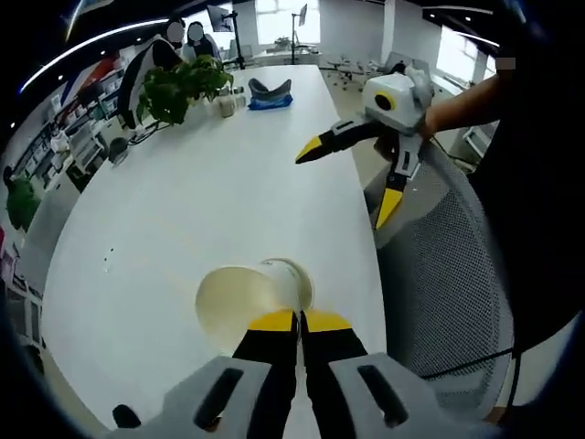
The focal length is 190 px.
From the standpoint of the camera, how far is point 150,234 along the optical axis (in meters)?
0.336

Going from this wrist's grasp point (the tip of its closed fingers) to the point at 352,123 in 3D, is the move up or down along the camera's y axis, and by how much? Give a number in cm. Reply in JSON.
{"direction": "up", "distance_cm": 18.6}

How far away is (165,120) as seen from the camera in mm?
535

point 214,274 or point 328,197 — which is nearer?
point 214,274

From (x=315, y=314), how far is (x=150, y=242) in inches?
15.51

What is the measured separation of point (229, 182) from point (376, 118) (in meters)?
0.327

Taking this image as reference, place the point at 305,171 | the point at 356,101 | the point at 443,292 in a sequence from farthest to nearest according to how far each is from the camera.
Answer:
the point at 356,101, the point at 305,171, the point at 443,292

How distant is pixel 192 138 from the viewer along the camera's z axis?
1.860 feet

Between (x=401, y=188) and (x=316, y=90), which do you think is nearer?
(x=401, y=188)

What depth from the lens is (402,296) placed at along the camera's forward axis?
273mm

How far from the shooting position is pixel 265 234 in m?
0.333

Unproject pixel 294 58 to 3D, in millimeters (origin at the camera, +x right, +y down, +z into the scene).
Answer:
(-33, -2567, 2321)

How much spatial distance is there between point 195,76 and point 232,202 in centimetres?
50.5

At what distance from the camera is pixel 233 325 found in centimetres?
10.6

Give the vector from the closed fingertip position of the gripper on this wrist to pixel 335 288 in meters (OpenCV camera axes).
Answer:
(0.061, 0.054, 0.149)

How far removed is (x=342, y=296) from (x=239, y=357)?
0.770 feet

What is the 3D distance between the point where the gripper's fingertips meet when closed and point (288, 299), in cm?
2.2

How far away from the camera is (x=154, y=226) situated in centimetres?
34.8

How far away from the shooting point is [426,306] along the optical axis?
0.723ft

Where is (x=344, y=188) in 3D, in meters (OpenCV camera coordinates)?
(0.098, -0.063, 0.391)

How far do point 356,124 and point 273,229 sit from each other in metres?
0.218

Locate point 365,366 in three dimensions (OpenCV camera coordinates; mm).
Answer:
(23, 49, 47)

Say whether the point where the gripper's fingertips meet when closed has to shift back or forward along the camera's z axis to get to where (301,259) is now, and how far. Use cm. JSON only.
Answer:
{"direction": "forward", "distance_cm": 17.9}

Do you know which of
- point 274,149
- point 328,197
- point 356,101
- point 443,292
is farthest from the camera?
point 356,101

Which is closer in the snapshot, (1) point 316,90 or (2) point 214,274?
(2) point 214,274

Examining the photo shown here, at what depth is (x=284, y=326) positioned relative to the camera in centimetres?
8.2
